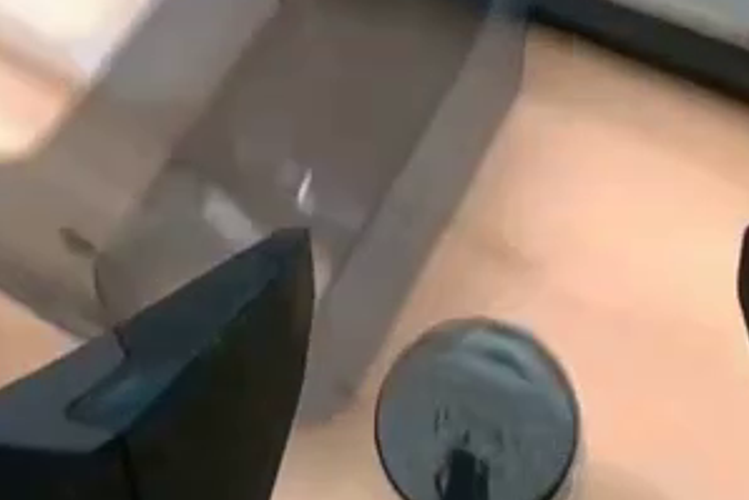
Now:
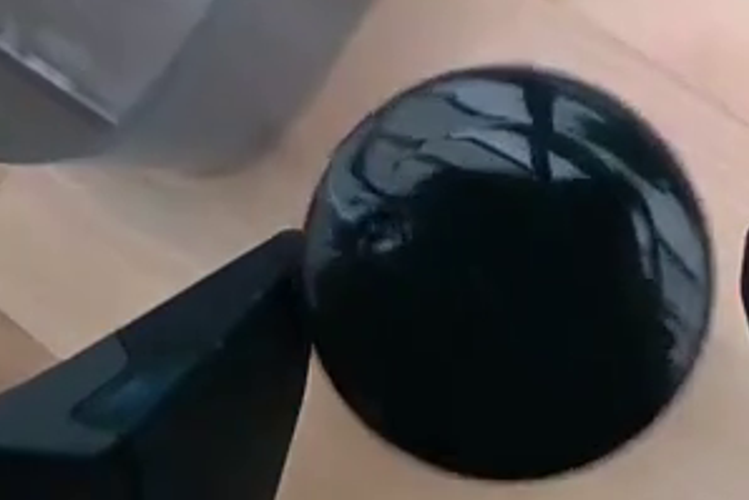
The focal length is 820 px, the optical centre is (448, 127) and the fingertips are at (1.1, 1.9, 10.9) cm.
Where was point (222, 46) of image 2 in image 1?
[319, 332]
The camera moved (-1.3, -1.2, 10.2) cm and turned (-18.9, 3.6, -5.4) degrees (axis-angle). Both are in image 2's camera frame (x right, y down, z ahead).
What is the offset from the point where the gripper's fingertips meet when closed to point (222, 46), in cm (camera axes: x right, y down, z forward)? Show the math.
Match in image 1: (319, 332)
Lens distortion: small
Corrected for the turn = (319, 332) rotated by (18.9, -3.6, 5.4) degrees = (263, 43)
Shift in x = 263 − 222 = 41 px
Pixels from centre = 263 − 448 = -185 px
Depth = (focal length × move right − pixels from centre × move ahead) / shift = (820 × (-1.3) − (-185) × 10.2) / 41 = (-1066 − (-1887)) / 41 = 821 / 41 = 20.0 cm
Right of the camera = (x − centre x) × depth / focal length = (222 − 448) × 20.0 / 820 = -5.5 cm
Down from the camera = (y − centre y) × depth / focal length = (46 − 127) × 20.0 / 820 = -2.0 cm
Offset = (right, down, depth) − fingertips = (-5.5, -2.0, 20.0) − (1.1, 1.9, 10.9) = (-6.6, -3.9, 9.1) cm
Would closing now pinch that exact spot? no
